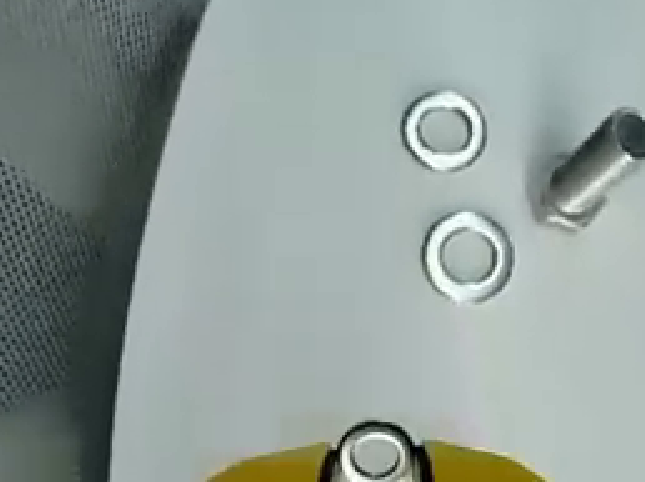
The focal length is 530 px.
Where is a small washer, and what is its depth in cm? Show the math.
Pixel: (446, 101)
Edge pixels: (426, 95), (461, 165)
Size in the image = √((461 - 426)² + (165 - 95)²) = 78 px
Real size ≈ 3.4 cm
Distance from the camera = focal length · real size / size in the image = 530 · 3.4 / 78 = 23.1 cm
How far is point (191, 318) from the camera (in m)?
0.204
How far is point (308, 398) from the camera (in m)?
0.194
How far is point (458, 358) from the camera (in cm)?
19.7
